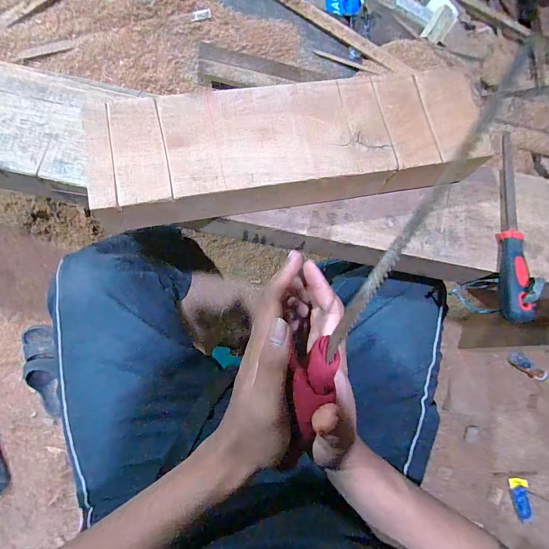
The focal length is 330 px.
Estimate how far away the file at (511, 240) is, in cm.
38.7
